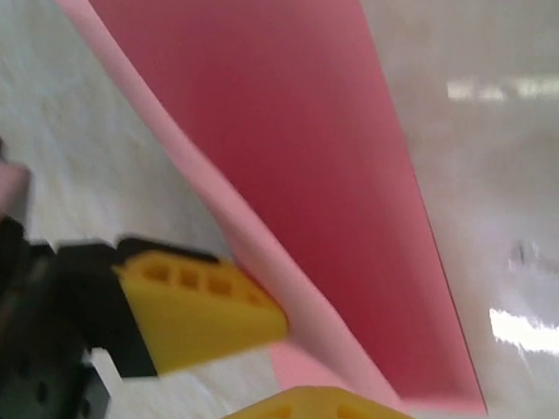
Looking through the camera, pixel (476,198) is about 12 centimetres away.
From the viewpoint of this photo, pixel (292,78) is 16 centimetres away.
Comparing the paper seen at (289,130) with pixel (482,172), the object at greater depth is the paper seen at (289,130).
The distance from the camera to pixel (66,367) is 16 centimetres.
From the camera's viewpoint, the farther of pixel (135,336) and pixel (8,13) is pixel (8,13).
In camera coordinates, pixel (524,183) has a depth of 11 centimetres.
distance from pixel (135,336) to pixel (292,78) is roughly 10 centimetres
